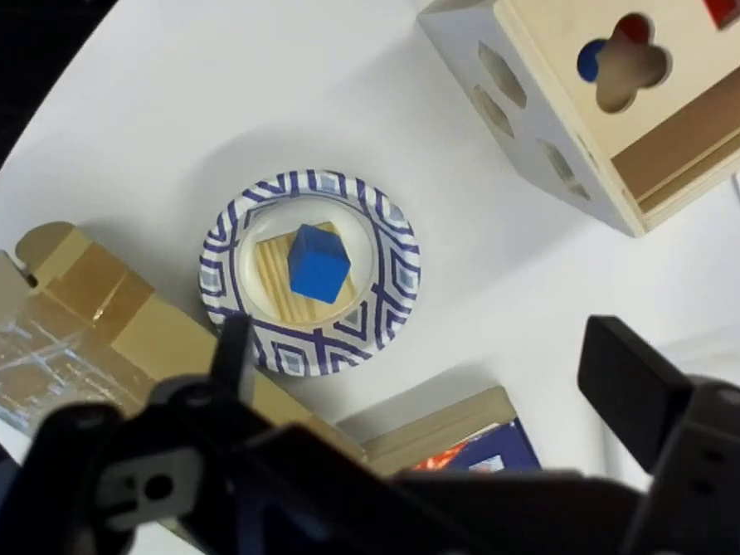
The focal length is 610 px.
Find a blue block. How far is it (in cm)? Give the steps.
Pixel: (319, 272)
Endpoints: (307, 297), (329, 232)
Apparent size = √((329 - 307)² + (297 - 232)²) = 69 px
Actual size ≈ 4.8 cm
Depth = focal length × actual size / apparent size = 610 × 4.8 / 69 = 42.4 cm
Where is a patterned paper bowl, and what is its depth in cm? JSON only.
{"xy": [394, 237], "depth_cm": 41.9}
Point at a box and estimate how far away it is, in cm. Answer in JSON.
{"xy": [687, 75], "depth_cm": 28.7}
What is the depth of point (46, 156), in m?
0.412
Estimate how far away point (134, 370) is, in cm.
38.4
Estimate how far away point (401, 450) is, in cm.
47.4
